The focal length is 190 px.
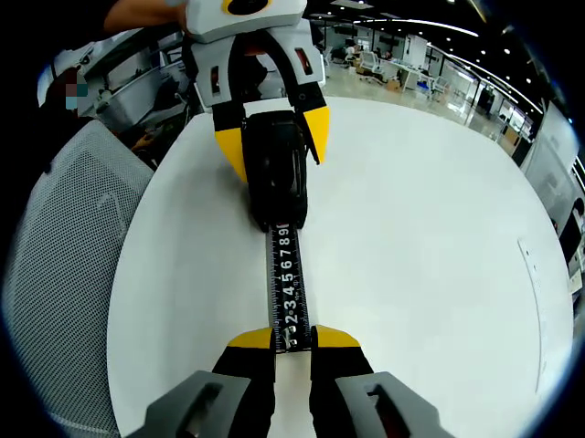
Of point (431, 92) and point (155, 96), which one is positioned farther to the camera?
point (431, 92)

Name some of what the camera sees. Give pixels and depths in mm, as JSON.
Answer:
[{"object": "black tape measure case", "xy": [276, 169], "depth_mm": 142}]

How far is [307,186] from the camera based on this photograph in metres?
0.20

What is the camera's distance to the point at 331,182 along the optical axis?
207 millimetres

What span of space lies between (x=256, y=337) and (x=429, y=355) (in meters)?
0.14

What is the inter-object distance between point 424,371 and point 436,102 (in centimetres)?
429.4

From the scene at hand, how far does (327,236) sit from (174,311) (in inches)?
6.15

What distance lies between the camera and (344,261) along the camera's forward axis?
0.16 m

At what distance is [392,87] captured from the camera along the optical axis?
258.1 centimetres

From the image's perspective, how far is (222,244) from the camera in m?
0.17

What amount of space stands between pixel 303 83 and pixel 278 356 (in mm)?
204

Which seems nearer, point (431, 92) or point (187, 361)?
point (187, 361)

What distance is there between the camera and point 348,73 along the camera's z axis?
2.85 meters

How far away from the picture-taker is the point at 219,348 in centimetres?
12.2

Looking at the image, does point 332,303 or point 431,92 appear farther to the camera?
point 431,92

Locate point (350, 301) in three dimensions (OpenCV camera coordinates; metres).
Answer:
(0.043, 0.055, 0.140)

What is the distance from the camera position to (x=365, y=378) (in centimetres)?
5.2

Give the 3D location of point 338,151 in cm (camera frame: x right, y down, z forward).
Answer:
(5.7, -10.7, 23.9)
